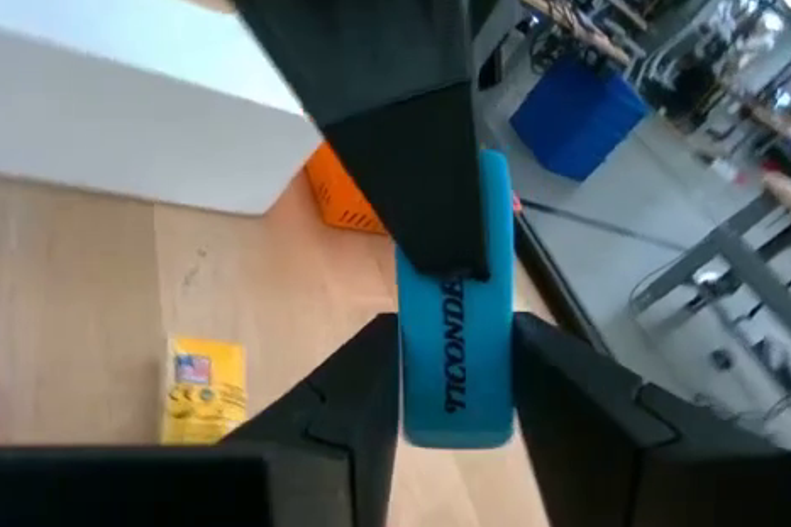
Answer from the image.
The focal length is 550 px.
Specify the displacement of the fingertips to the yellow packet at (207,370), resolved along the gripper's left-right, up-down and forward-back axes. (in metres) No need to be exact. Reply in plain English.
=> Should be 0.09 metres to the left, 0.07 metres down and 0.10 metres forward.
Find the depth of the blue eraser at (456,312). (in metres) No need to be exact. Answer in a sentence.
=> The blue eraser at (456,312) sits about 0.10 metres away.
